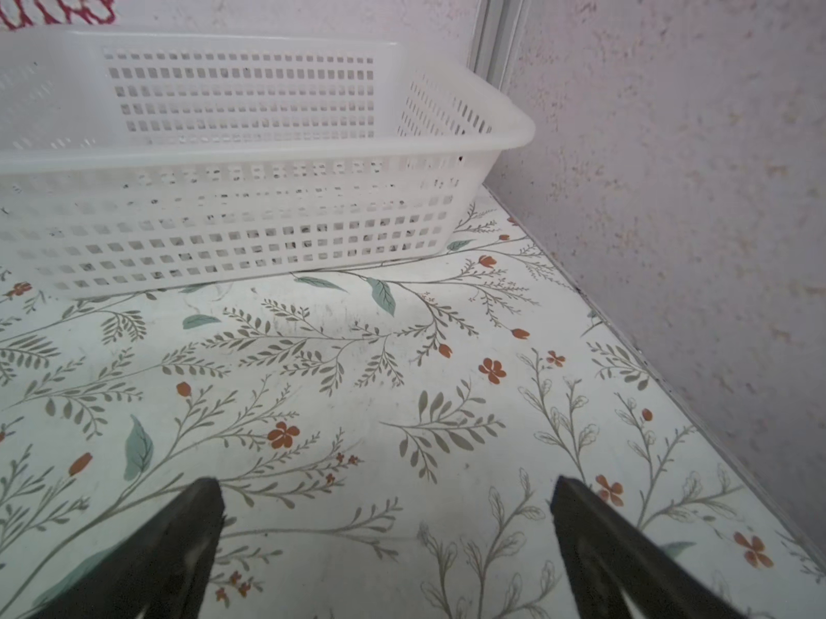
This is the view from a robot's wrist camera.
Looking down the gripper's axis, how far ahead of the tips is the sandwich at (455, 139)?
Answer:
This image doesn't seem to have a sandwich in it.
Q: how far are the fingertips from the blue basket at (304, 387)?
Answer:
The camera can't see the blue basket from here.
Still short of the basket at (219, 155) after the jaws advance 5 centimetres straight ahead?
Answer:
Yes.
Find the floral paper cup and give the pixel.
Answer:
This image doesn't seem to have a floral paper cup in it.
